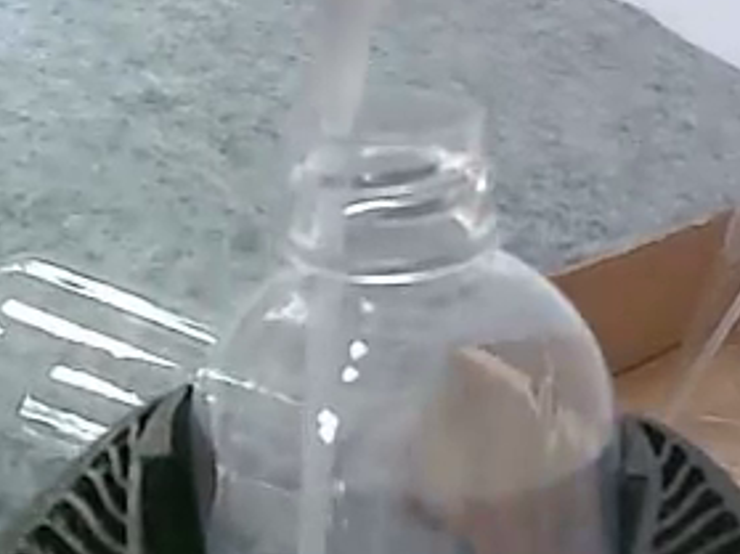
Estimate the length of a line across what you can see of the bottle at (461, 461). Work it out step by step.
Actual span ≈ 4.1 cm
Endpoints: (218, 461), (611, 461)
Span in pixels = 611 − 218 = 393 px
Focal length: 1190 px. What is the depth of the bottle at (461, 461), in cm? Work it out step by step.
Distance = focal length × actual span / span in pixels = 1190 × 4.1 / 393 = 12.4 cm
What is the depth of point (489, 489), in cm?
12.2
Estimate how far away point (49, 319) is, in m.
0.314
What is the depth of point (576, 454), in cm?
12.3
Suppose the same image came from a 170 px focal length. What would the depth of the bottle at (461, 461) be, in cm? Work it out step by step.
Distance = focal length × actual span / span in pixels = 170 × 4.1 / 393 = 1.8 cm
